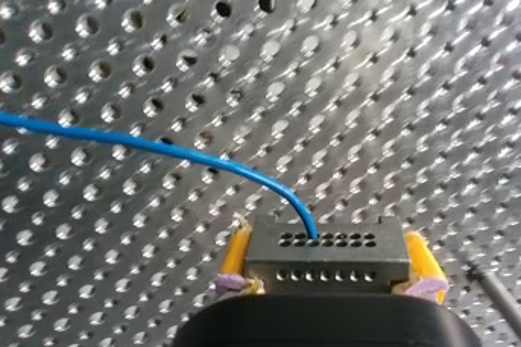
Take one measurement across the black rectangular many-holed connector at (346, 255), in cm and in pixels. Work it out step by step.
Physical size ≈ 4.1 cm
Edges: (246, 255), (407, 255)
Apparent size = 407 - 246 = 161 px
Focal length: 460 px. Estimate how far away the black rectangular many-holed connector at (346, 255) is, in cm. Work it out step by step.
Distance = focal length * physical size / apparent size = 460 * 4.1 / 161 = 11.7 cm
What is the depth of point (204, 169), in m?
0.244
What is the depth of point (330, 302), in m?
0.082
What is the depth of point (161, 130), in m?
0.232
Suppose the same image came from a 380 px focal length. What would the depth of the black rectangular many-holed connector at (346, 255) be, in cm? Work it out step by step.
Distance = focal length * physical size / apparent size = 380 * 4.1 / 161 = 9.7 cm
